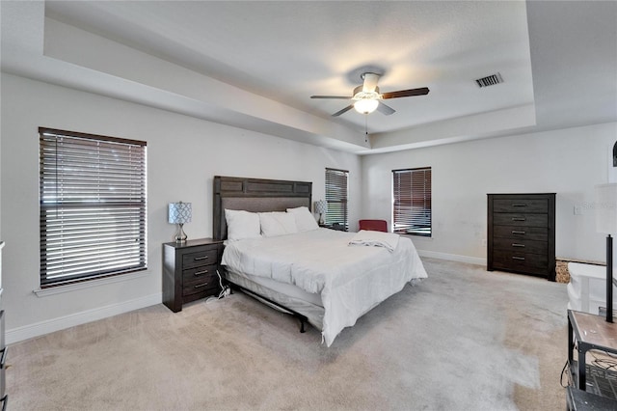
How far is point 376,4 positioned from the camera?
2037 mm

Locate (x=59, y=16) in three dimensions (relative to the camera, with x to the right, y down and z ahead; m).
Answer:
(-2.06, -1.56, 2.18)

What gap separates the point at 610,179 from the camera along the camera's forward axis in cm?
404

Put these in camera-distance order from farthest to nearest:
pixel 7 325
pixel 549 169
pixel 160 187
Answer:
pixel 549 169
pixel 160 187
pixel 7 325

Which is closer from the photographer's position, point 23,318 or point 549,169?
point 23,318

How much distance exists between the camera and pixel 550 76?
8.63 ft

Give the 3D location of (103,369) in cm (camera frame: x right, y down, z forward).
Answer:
(-164, 130, 211)

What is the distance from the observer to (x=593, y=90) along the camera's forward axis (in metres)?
2.94

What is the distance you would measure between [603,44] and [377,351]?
3.11 m

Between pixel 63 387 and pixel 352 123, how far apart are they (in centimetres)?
522

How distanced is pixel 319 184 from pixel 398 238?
8.92 feet

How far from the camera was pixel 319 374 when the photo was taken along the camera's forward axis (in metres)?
2.03

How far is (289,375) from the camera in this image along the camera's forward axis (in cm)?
202

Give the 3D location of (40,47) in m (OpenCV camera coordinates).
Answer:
(-2.14, -1.26, 2.11)

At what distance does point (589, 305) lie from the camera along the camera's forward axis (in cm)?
264

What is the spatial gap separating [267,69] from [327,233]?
2.63m

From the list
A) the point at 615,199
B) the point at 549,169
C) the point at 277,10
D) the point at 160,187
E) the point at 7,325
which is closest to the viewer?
the point at 615,199

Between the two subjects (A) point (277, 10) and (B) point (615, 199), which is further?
(A) point (277, 10)

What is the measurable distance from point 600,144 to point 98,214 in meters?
7.14

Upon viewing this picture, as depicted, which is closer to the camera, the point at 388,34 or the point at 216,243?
the point at 388,34

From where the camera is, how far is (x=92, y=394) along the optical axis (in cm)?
184

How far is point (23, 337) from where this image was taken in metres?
2.53

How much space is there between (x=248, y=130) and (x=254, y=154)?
419 mm
